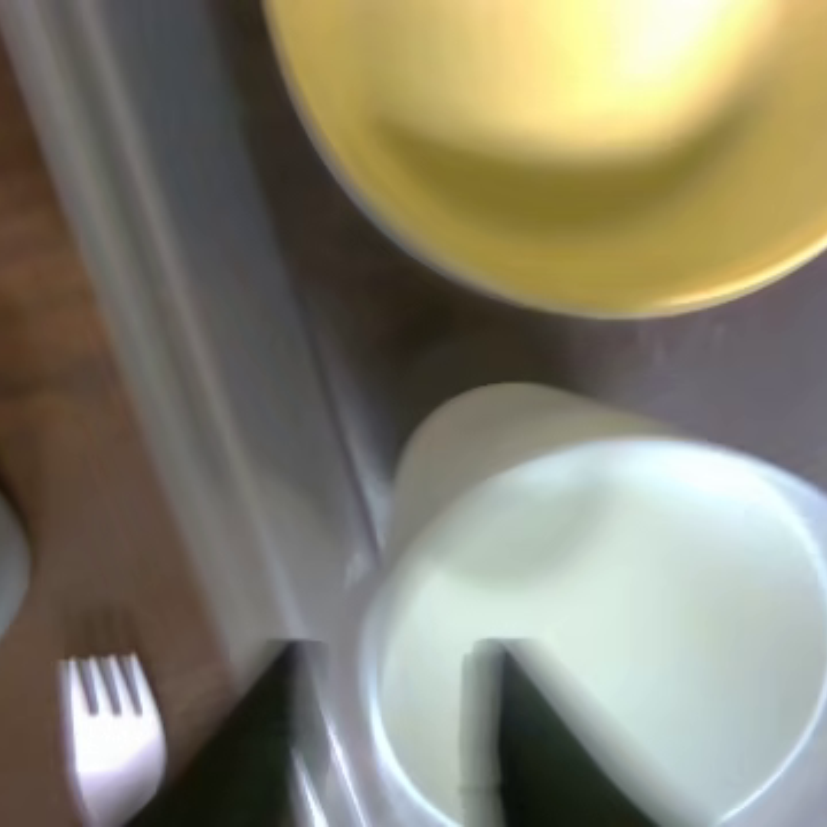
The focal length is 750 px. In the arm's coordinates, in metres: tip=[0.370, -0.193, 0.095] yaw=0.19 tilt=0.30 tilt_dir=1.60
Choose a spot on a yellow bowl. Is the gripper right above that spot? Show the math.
Yellow bowl: at (623, 240)
Spot straight below the gripper: (358, 479)
Error right in the picture ≈ 0.053 m
Error up in the picture ≈ 0.059 m
Picture right, in the arm's axes = (cos(yaw), sin(yaw)) = (cos(0.19), sin(0.19)) = (0.982, 0.189)
Picture up, in the arm's axes = (-sin(yaw), cos(yaw)) = (-0.189, 0.982)
Move = error right * picture right + error up * picture up = 0.053 * (0.982, 0.189) + 0.059 * (-0.189, 0.982) = (0.041, 0.068) m
New position = tip + move = (0.370, -0.193) + (0.041, 0.068) = (0.411, -0.125) m
Distance to move = sqrt(0.041^2 + 0.068^2) = 0.079 m
Lined up (within 0.02 m)? 0.079 >= 0.02, so no
